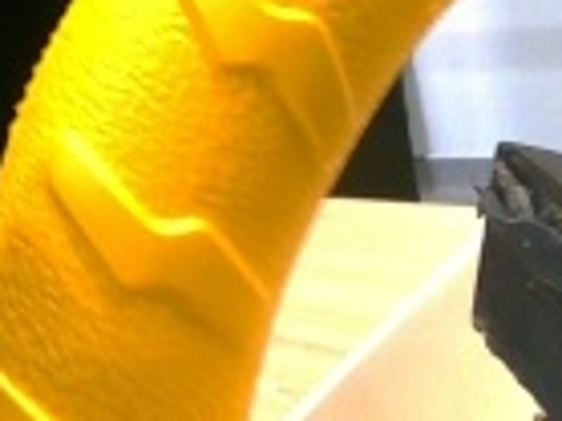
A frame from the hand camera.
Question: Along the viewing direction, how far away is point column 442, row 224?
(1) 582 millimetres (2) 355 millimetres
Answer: 1

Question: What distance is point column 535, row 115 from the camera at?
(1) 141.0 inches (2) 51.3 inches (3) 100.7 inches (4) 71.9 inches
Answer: 4

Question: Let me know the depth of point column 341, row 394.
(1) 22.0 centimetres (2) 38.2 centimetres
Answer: 1

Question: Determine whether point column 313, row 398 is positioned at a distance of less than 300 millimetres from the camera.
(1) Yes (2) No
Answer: 1

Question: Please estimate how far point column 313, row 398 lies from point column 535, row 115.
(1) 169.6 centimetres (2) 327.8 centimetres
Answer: 1

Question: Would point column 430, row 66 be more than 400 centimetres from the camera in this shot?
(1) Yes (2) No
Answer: 2

